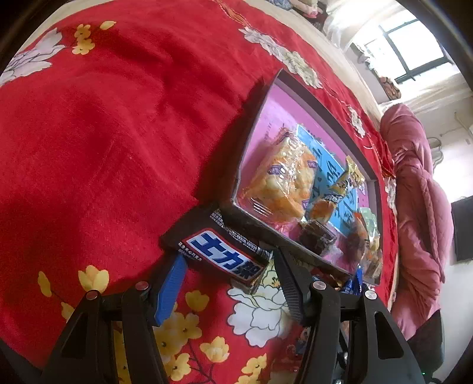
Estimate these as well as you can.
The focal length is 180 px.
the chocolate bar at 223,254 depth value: 4.2 inches
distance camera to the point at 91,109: 3.3 inches
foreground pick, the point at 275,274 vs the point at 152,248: the point at 152,248
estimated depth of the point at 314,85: 11.4 inches
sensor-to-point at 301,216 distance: 5.3 inches
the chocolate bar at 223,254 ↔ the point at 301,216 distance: 2.7 inches
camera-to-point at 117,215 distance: 3.4 inches
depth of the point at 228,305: 4.6 inches
